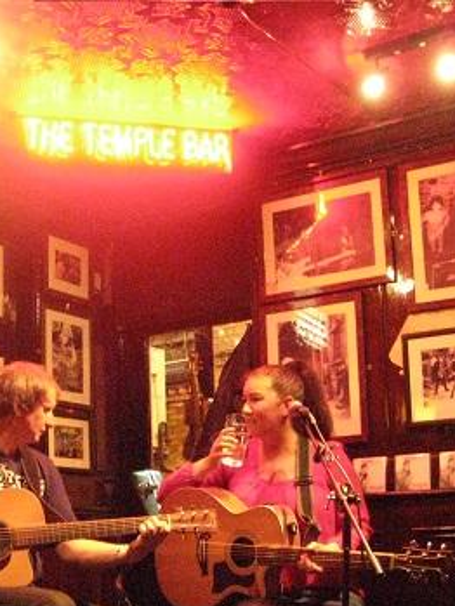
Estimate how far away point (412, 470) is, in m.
5.477
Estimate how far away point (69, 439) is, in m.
6.254
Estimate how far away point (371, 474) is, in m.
5.590
